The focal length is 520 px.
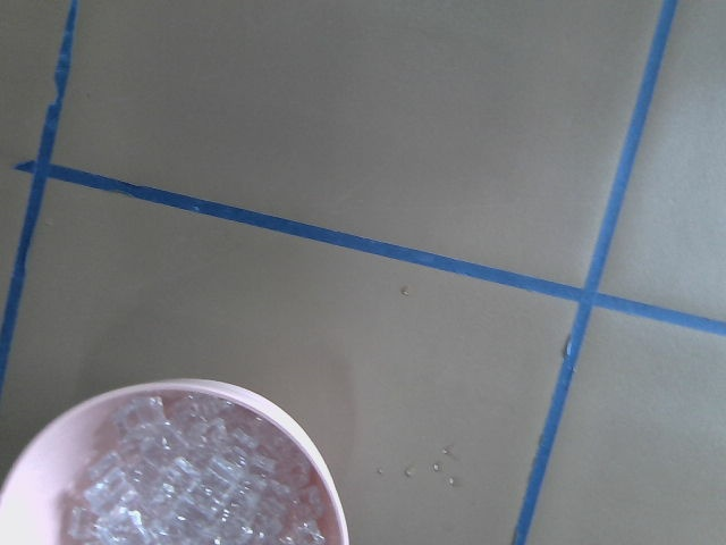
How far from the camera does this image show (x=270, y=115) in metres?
0.37

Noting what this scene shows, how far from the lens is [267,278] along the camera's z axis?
380mm

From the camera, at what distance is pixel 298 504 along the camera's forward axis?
352 millimetres

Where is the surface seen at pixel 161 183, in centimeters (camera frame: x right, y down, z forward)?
(-14.5, -6.2, 37.4)

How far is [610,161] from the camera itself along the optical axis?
1.233ft

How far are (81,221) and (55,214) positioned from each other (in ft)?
0.06

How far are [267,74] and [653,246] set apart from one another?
304mm

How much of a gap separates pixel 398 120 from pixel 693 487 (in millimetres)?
352

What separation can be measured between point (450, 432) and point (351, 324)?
109 millimetres

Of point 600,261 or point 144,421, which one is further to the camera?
point 600,261

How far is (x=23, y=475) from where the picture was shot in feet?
0.96

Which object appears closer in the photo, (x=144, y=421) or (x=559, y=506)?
(x=144, y=421)

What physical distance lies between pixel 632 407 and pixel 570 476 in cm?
6.9

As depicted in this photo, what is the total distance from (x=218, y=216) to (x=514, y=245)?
21.4cm

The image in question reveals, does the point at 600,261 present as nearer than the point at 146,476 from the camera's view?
No

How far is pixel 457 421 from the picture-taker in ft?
1.27

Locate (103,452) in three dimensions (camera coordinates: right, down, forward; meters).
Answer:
(-0.176, 0.123, 0.353)

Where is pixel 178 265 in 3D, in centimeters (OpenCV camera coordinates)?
(-13.4, -0.4, 37.9)

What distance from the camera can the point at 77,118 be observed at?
0.37 metres

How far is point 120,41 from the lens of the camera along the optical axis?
367 millimetres

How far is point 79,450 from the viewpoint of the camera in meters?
0.34
